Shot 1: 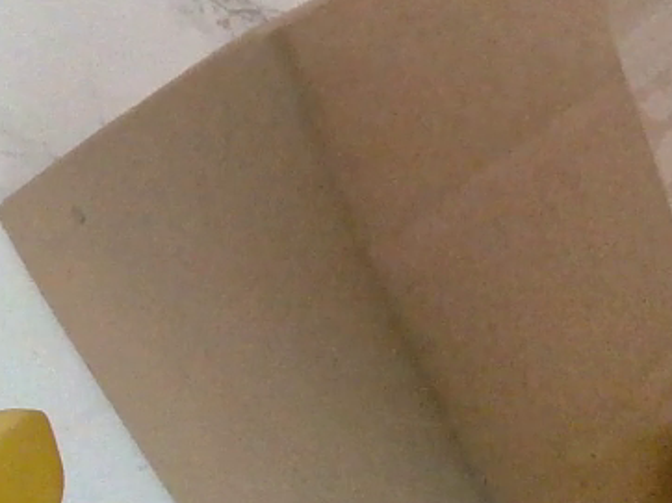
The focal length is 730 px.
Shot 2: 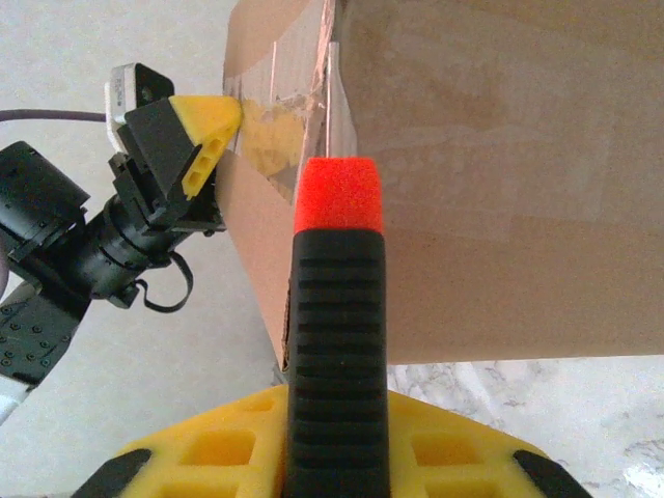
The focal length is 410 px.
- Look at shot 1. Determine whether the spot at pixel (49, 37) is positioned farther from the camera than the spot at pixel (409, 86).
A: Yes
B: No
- A
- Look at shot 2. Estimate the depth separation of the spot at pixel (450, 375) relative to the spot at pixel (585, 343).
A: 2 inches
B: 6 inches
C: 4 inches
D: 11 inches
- B
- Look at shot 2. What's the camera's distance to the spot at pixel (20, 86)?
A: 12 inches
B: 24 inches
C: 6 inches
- B
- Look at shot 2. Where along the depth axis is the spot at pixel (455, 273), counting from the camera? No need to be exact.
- 5 inches.
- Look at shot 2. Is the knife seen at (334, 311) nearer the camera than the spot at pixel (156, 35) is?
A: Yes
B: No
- A
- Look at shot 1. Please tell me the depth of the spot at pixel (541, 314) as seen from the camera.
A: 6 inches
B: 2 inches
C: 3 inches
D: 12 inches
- C
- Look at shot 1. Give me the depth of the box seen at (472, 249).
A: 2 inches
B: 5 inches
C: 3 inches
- C
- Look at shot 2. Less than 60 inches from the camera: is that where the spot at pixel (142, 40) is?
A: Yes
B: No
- A
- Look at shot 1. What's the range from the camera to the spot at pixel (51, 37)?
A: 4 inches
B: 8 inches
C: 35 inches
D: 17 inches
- B
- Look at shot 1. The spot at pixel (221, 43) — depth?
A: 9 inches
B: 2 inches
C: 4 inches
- A
